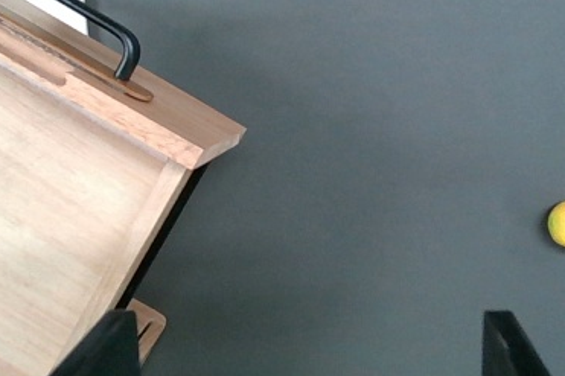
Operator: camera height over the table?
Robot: 25.3 in
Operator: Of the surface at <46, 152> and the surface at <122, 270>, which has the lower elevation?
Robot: The surface at <46, 152>
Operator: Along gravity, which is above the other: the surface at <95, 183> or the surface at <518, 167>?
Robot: The surface at <95, 183>
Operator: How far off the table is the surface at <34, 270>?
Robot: 8.3 in
